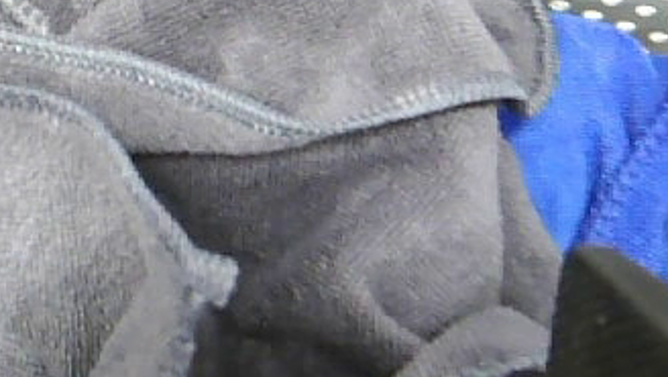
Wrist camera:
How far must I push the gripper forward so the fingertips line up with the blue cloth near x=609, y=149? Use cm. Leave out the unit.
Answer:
12.0
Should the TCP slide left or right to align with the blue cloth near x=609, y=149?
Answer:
right
